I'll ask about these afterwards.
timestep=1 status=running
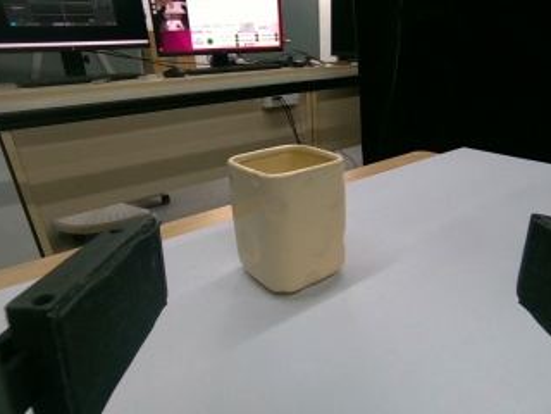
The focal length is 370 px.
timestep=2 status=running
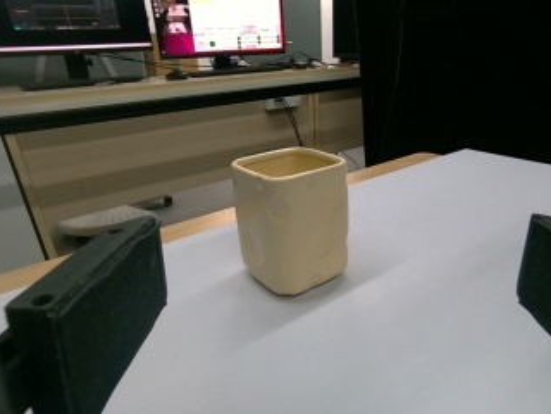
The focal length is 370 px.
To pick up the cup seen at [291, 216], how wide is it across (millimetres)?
94
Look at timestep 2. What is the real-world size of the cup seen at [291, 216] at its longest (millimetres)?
136
